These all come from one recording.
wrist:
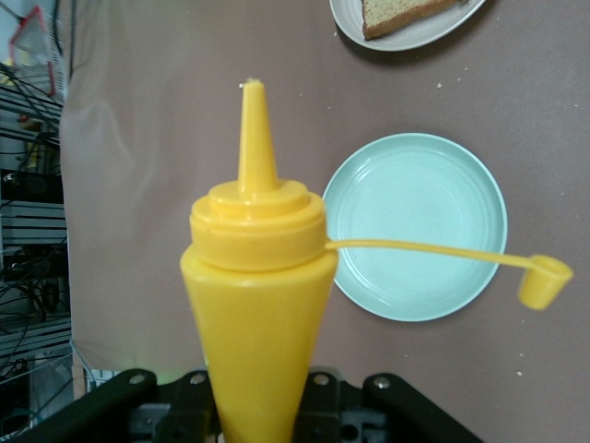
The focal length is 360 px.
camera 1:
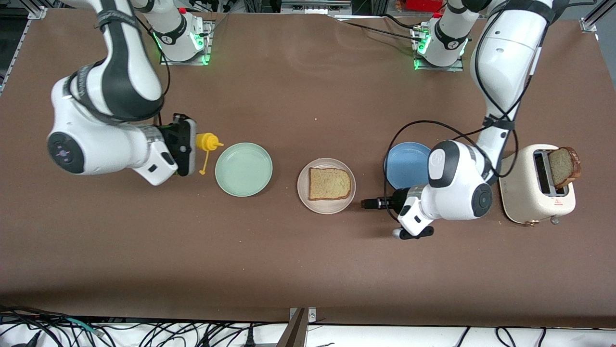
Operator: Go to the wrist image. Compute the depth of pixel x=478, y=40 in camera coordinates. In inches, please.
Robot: 14.6 in, roughly.
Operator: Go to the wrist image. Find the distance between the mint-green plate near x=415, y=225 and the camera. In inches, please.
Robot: The depth is 15.4 in.
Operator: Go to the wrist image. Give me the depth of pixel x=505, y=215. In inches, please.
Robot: 13.0 in, roughly.
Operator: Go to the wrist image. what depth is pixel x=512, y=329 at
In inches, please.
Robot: 13.6 in, roughly.
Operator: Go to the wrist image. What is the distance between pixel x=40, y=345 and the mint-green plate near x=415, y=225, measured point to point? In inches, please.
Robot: Estimated: 53.7 in.
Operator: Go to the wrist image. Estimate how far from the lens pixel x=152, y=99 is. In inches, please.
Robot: I'd say 25.1 in.
